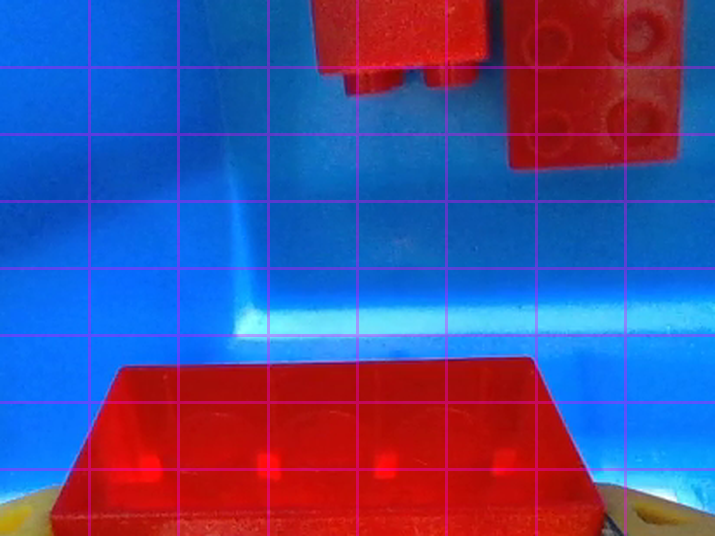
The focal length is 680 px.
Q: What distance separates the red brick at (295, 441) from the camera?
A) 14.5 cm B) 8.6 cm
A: B
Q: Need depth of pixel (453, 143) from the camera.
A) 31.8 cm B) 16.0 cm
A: B
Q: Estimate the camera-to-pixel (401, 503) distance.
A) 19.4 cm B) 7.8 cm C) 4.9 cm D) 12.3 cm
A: B
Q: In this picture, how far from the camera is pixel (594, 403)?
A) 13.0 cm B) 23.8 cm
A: A
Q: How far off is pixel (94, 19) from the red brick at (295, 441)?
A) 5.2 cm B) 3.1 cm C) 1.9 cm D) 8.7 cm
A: D
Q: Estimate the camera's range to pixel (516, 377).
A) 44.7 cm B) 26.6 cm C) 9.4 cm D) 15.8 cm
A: C
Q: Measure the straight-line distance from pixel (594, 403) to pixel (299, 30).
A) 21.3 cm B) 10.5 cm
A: B
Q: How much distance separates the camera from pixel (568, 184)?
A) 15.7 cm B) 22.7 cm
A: A
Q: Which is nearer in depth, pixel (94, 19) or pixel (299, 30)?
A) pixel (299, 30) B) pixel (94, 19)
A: B
